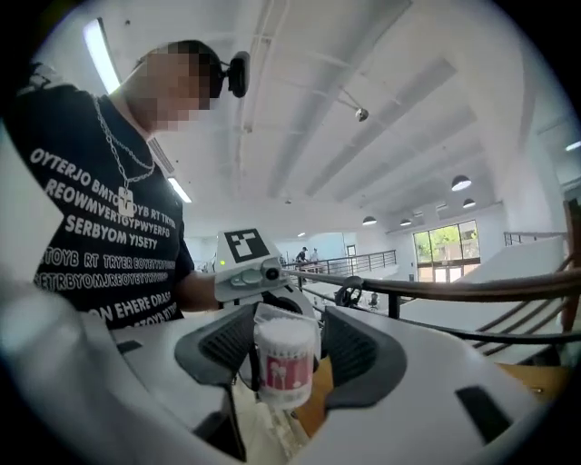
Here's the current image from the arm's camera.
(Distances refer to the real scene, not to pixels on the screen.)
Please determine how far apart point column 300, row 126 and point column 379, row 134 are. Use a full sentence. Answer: As the crow flies, point column 300, row 126 to point column 379, row 134 is 1.75m.
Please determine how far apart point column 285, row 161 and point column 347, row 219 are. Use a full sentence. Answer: As the crow flies, point column 285, row 161 to point column 347, row 219 is 3.62m.
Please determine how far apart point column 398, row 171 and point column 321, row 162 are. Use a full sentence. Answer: As the crow flies, point column 398, row 171 to point column 321, row 162 is 2.51m.
